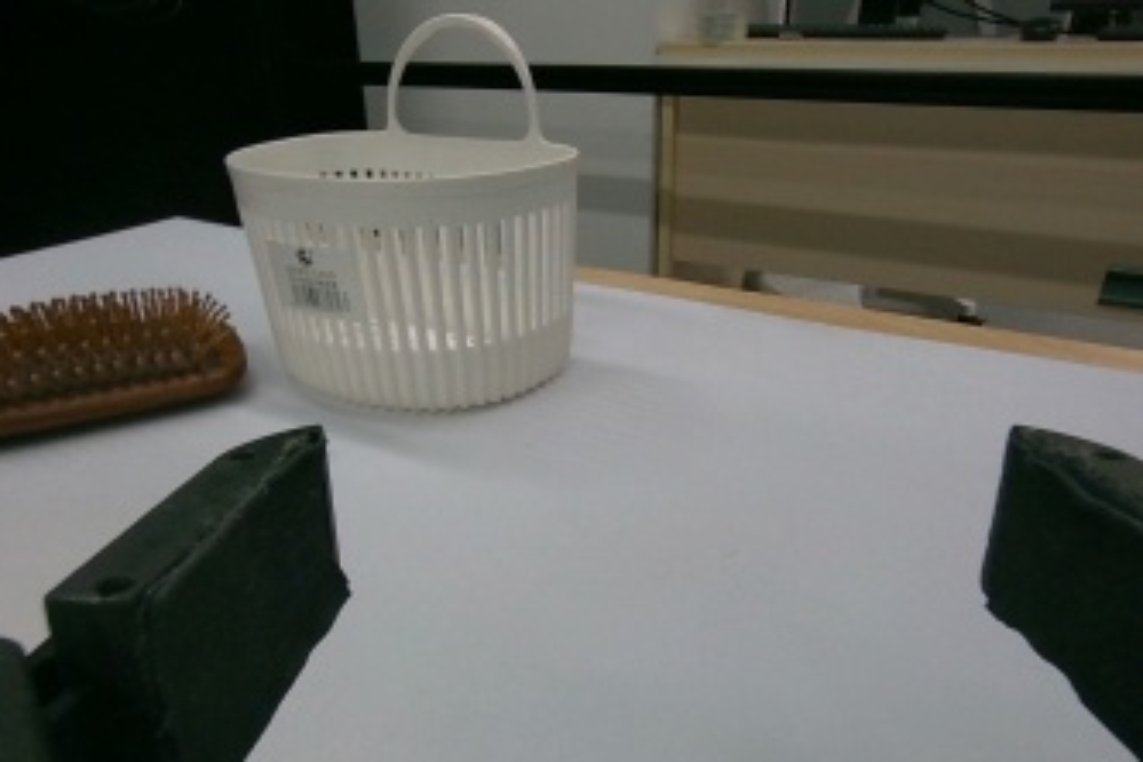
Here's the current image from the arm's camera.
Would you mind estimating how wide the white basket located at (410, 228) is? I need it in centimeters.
about 14 cm
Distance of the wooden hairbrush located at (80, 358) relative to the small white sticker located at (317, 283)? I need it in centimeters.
about 11 cm
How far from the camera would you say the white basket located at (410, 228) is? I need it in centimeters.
about 28 cm
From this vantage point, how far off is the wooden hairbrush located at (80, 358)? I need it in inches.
about 12 in
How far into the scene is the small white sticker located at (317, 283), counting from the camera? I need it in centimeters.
about 30 cm
